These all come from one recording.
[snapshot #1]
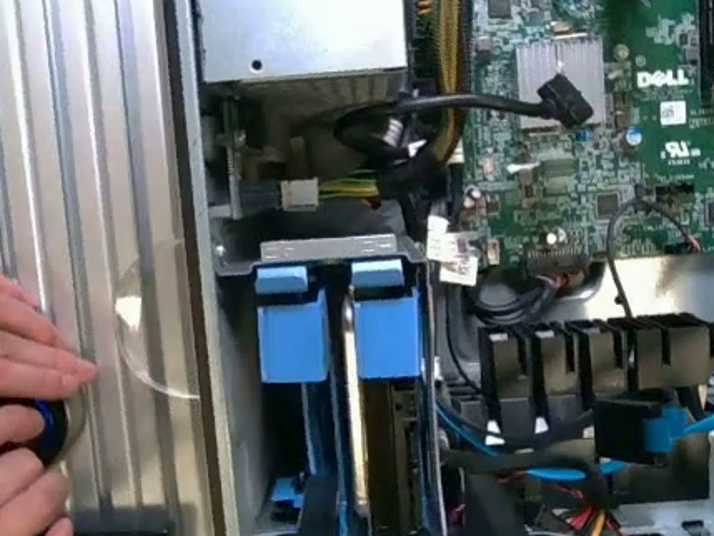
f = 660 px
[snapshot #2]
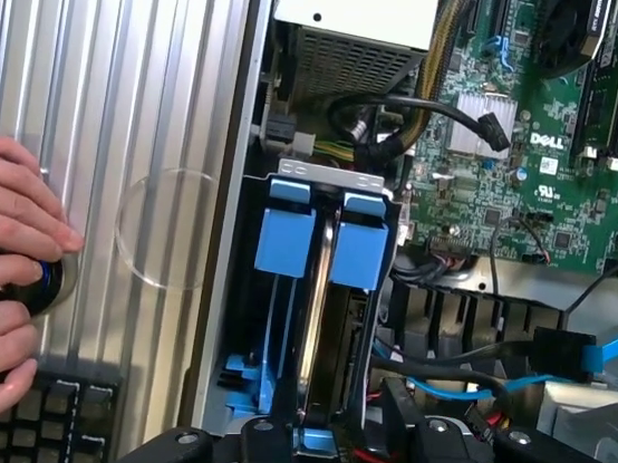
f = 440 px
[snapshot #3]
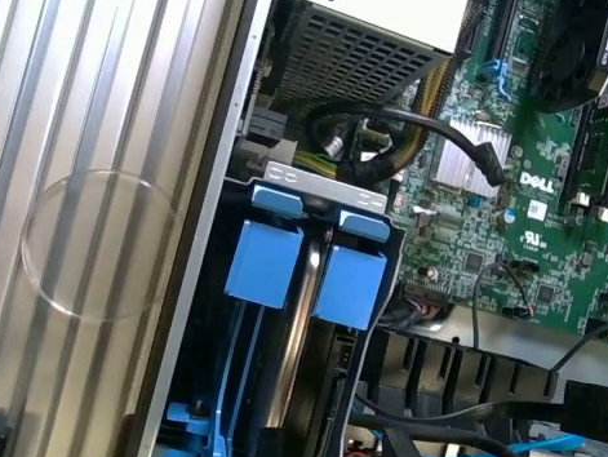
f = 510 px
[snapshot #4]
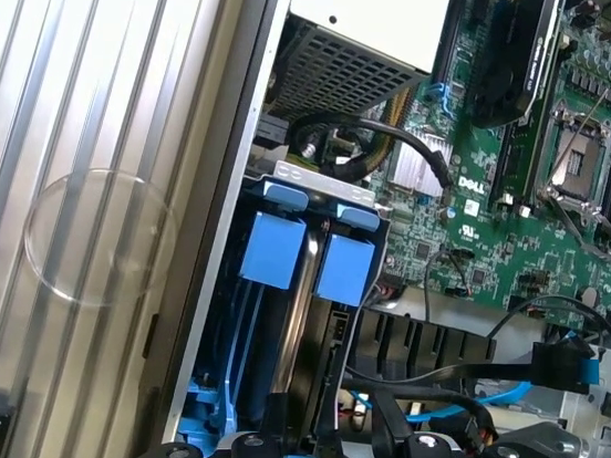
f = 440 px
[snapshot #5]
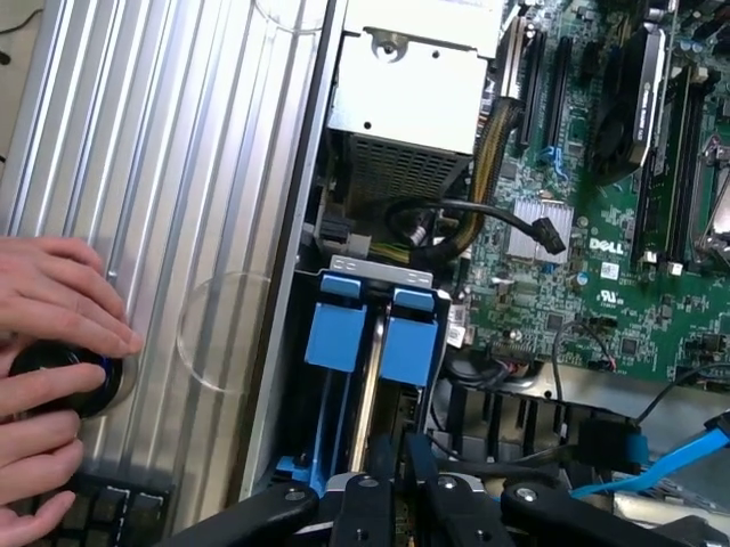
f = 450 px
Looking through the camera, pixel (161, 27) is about 37.0cm away.
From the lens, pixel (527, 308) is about 33.6cm away.
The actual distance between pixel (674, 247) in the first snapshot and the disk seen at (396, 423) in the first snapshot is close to 20.2cm.
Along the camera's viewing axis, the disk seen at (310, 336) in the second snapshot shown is 19.8cm out.
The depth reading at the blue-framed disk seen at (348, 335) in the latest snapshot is 19.3cm.
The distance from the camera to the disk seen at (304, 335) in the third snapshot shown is 18.2cm.
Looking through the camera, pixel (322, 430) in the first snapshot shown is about 25.1cm away.
